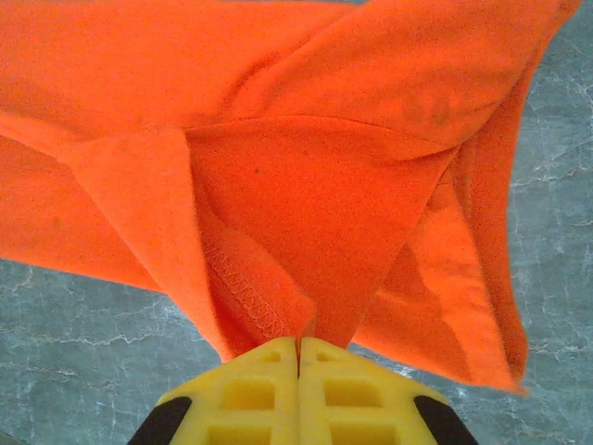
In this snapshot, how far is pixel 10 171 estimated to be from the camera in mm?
260

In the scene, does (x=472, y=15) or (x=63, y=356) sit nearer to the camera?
(x=472, y=15)

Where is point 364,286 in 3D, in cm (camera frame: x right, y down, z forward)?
(3.1, 3.2, 17.3)

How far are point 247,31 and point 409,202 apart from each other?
13.3cm

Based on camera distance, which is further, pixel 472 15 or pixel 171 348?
pixel 171 348

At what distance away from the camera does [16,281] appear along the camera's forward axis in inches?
10.76

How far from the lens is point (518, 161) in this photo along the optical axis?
18.6 centimetres

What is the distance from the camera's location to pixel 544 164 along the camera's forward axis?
0.184 metres

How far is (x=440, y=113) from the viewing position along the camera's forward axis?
0.179 meters

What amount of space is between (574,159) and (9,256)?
1.181ft

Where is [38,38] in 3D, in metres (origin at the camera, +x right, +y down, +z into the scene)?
(-0.175, -0.121, 0.239)

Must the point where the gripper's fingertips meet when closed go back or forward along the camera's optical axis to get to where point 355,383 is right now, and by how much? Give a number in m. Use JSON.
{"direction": "back", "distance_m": 0.022}

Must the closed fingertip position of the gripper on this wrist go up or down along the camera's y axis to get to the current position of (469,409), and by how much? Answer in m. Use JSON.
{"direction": "down", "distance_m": 0.069}

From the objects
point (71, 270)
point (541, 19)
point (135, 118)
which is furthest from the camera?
point (71, 270)

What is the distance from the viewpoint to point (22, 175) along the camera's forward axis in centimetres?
25.9

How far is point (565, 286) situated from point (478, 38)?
0.131m

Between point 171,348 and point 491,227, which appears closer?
point 491,227

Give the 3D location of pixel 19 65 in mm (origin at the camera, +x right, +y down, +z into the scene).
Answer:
(-187, -103, 240)

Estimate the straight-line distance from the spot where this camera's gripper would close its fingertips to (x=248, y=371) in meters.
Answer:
0.023

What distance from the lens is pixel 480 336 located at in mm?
178

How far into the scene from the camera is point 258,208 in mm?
191

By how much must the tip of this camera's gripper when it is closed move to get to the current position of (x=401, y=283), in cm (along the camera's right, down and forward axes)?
(5.3, -0.2, 9.7)

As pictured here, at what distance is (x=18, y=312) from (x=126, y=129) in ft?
0.570

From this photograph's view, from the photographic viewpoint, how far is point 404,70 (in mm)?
180

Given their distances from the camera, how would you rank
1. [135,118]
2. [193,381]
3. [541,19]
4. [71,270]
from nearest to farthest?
1. [193,381]
2. [541,19]
3. [135,118]
4. [71,270]

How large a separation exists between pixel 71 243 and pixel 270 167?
6.11 inches

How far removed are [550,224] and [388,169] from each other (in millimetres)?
88
